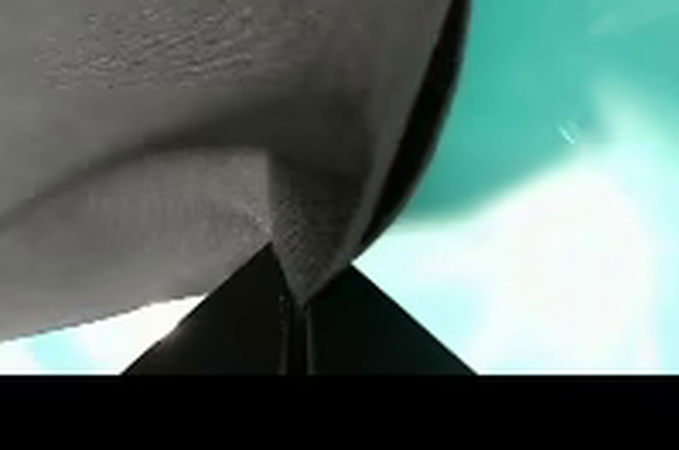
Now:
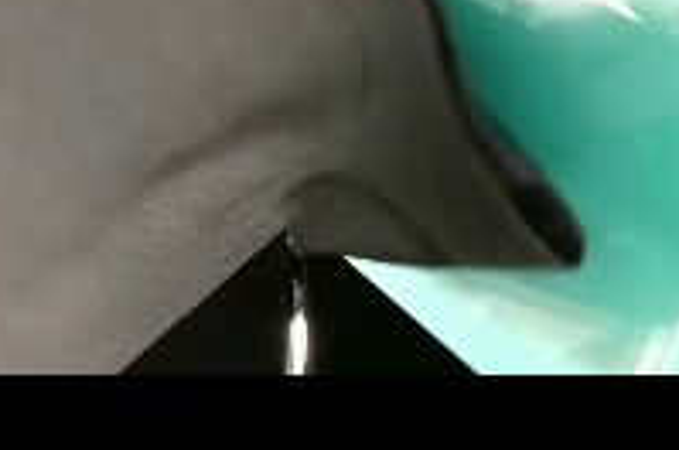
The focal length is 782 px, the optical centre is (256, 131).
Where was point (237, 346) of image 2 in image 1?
on the gripper
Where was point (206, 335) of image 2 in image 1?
on the gripper
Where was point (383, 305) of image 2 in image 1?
on the gripper
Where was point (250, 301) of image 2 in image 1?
on the gripper
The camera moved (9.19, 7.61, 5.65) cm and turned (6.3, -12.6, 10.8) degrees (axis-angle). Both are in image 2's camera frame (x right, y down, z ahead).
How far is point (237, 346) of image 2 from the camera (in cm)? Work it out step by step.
Same point in image 1: it moves with the camera, so can't triangulate
Depth ≈ 11.6 cm
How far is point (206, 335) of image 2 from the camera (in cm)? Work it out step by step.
Same point in image 1: it moves with the camera, so can't triangulate
Depth ≈ 11.8 cm
